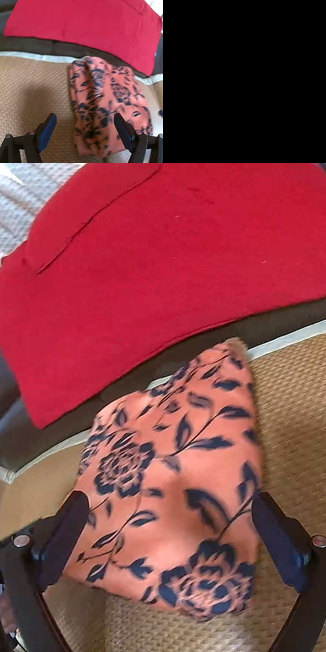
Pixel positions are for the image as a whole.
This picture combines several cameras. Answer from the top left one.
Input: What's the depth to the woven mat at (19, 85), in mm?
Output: About 206 millimetres.
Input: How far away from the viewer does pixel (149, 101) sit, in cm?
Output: About 38.2 centimetres.
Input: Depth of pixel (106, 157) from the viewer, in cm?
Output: About 16.2 centimetres.
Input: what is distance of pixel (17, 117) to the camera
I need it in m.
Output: About 0.157 metres.
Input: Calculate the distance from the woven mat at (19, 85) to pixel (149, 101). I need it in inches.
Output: About 22.9 inches.
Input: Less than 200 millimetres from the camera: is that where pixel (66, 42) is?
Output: No.
